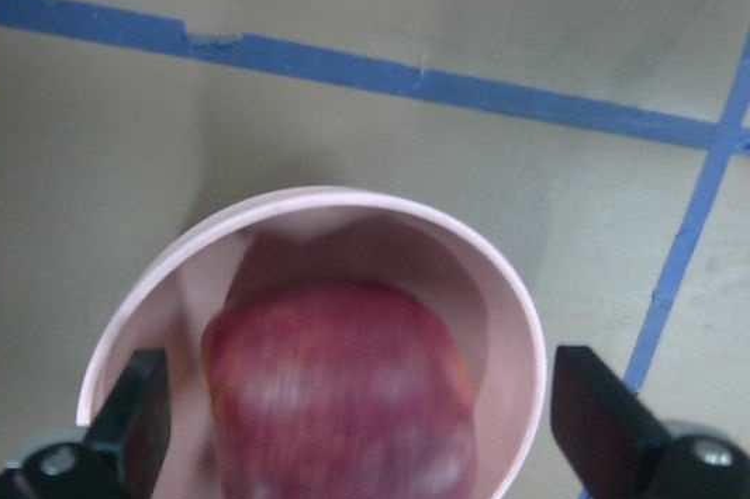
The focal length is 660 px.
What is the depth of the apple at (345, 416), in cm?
16.3
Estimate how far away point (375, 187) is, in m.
0.209
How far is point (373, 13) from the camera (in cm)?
19.2
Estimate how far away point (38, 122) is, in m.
0.182
